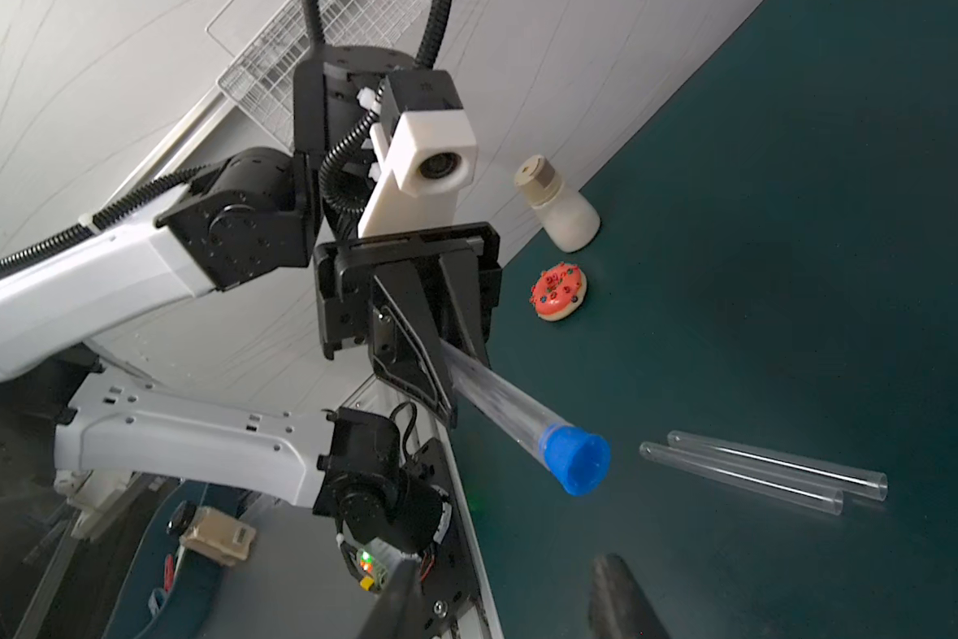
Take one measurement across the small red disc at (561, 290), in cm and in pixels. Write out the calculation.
True size ≈ 6.8 cm
Edge pixels: (534, 308), (585, 275)
Size in pixels = √((585 - 534)² + (308 - 275)²) = 61 px
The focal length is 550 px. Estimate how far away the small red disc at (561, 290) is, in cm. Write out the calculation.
Distance = focal length · true size / size in pixels = 550 · 6.8 / 61 = 61.3 cm
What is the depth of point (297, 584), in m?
0.642
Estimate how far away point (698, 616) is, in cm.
35.7
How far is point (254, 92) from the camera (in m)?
0.592
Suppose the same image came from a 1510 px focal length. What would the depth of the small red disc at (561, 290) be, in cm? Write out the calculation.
Distance = focal length · true size / size in pixels = 1510 · 6.8 / 61 = 168.3 cm
